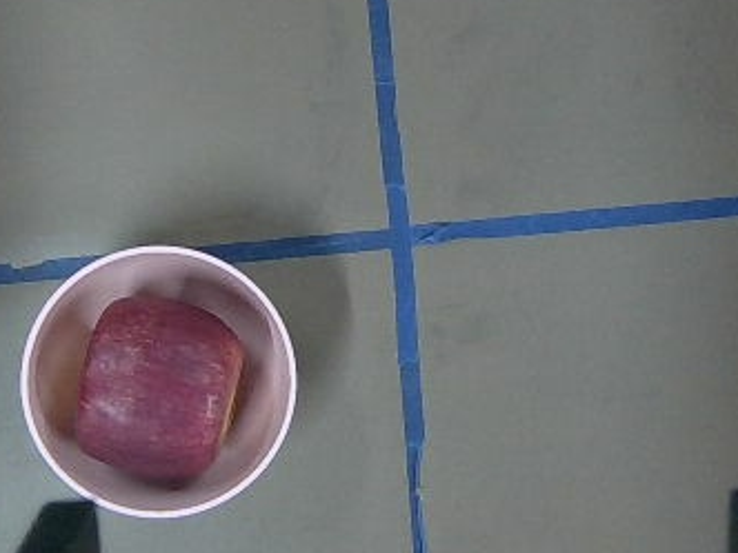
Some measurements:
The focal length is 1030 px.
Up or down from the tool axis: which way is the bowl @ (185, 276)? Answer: down
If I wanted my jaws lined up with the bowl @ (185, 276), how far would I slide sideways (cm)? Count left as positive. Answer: 8.3
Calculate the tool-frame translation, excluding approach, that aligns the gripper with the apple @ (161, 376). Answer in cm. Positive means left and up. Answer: (8.9, -7.3)
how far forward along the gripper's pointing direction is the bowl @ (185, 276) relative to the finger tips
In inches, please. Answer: 12.6
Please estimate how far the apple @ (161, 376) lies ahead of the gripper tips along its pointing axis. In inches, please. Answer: 11.2
